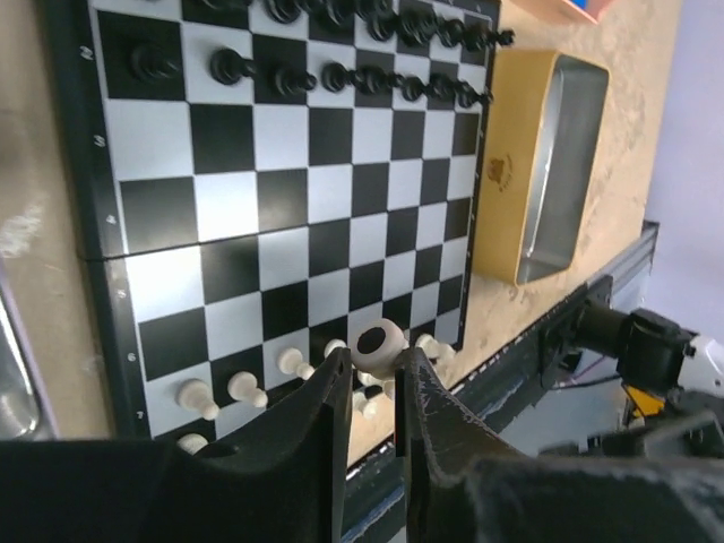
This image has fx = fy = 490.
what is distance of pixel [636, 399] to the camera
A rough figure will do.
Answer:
0.90m
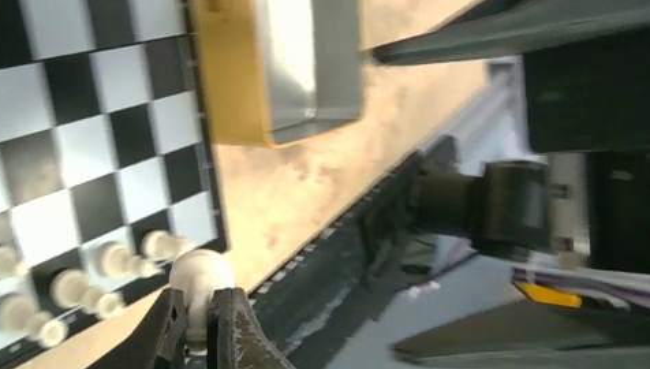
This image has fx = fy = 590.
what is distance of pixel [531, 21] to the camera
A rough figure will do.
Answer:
0.17m
